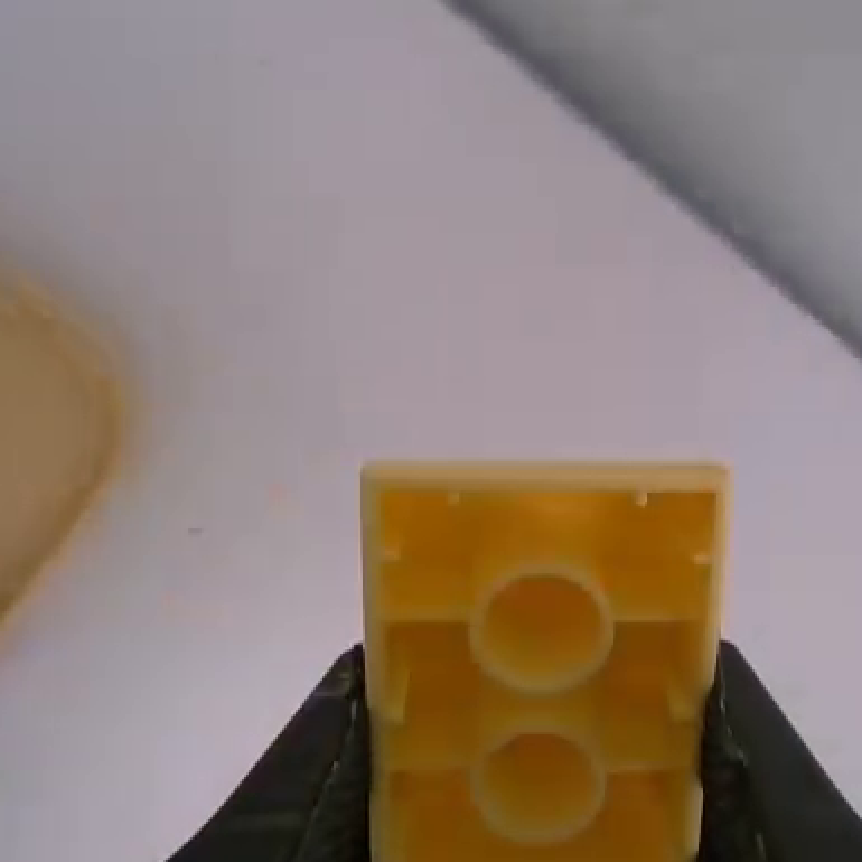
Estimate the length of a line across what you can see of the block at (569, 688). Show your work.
True size: about 3.1 cm
Endpoints: (368, 688), (708, 688)
Apparent size = 708 - 368 = 340 px
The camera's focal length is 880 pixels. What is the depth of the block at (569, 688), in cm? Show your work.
Distance = focal length * true size / apparent size = 880 * 3.1 / 340 = 8.0 cm
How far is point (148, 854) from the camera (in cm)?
23.8
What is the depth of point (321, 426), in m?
0.266
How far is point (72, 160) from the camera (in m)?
0.249
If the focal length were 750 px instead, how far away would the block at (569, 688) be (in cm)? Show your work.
Distance = focal length * true size / apparent size = 750 * 3.1 / 340 = 6.8 cm
